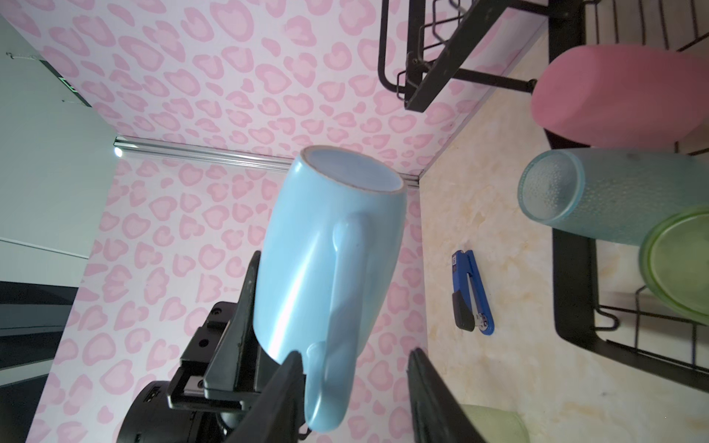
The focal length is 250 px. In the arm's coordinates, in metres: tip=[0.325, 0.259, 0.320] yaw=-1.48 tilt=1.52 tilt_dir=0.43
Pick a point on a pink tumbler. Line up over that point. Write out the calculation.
Pink tumbler: pixel (616, 96)
Going straight down, the gripper lands at: (349, 364)
Offset right in the picture ≈ 0.060 m
Offset up in the picture ≈ 0.166 m
Picture right, in the arm's axes = (cos(yaw), sin(yaw)) = (cos(-1.48), sin(-1.48)) = (0.091, -0.996)
Picture up, in the arm's axes = (-sin(yaw), cos(yaw)) = (0.996, 0.091)
Move = offset right · picture right + offset up · picture up = 0.060 · (0.091, -0.996) + 0.166 · (0.996, 0.091) = (0.171, -0.045) m
New position = tip + move = (0.325, 0.259) + (0.171, -0.045) = (0.496, 0.214) m
Length of the move = √(0.171² + (-0.045)²) = 0.177 m
Lined up before moving (within 0.02 m)? 0.177 ≥ 0.02, so no
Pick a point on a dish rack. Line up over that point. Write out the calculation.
Dish rack: pixel (574, 16)
Going straight down, the gripper lands at: (349, 364)
Offset right in the picture ≈ 0.091 m
Offset up in the picture ≈ 0.345 m
Picture right, in the arm's axes = (cos(yaw), sin(yaw)) = (cos(-1.48), sin(-1.48)) = (0.091, -0.996)
Picture up, in the arm's axes = (-sin(yaw), cos(yaw)) = (0.996, 0.091)
Move = offset right · picture right + offset up · picture up = 0.091 · (0.091, -0.996) + 0.345 · (0.996, 0.091) = (0.352, -0.059) m
New position = tip + move = (0.325, 0.259) + (0.352, -0.059) = (0.677, 0.200) m
Length of the move = √(0.352² + (-0.059)²) = 0.357 m
Lined up before moving (within 0.02 m)? 0.357 ≥ 0.02, so no
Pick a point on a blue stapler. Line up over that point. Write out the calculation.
Blue stapler: pixel (471, 308)
Going straight down, the gripper lands at: (349, 364)
Offset right in the picture ≈ -0.288 m, after correcting for the viewing angle (in raw pixels, the point is right of the landing spot)
Offset up in the picture ≈ 0.178 m
Picture right, in the arm's axes = (cos(yaw), sin(yaw)) = (cos(-1.48), sin(-1.48)) = (0.091, -0.996)
Picture up, in the arm's axes = (-sin(yaw), cos(yaw)) = (0.996, 0.091)
Move = offset right · picture right + offset up · picture up = -0.288 · (0.091, -0.996) + 0.178 · (0.996, 0.091) = (0.151, 0.303) m
New position = tip + move = (0.325, 0.259) + (0.151, 0.303) = (0.476, 0.562) m
Length of the move = √(0.151² + 0.303²) = 0.339 m
Lined up before moving (within 0.02 m)? 0.339 ≥ 0.02, so no
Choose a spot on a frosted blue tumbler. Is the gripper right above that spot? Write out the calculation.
Frosted blue tumbler: pixel (602, 194)
Going straight down, the gripper lands at: (349, 364)
Offset right in the picture ≈ 0.014 m
Offset up in the picture ≈ 0.109 m
Picture right, in the arm's axes = (cos(yaw), sin(yaw)) = (cos(-1.48), sin(-1.48)) = (0.091, -0.996)
Picture up, in the arm's axes = (-sin(yaw), cos(yaw)) = (0.996, 0.091)
Move = offset right · picture right + offset up · picture up = 0.014 · (0.091, -0.996) + 0.109 · (0.996, 0.091) = (0.110, -0.004) m
New position = tip + move = (0.325, 0.259) + (0.110, -0.004) = (0.435, 0.255) m
Length of the move = √(0.110² + (-0.004)²) = 0.110 m
Lined up (within 0.02 m)? 0.110 ≥ 0.02, so no
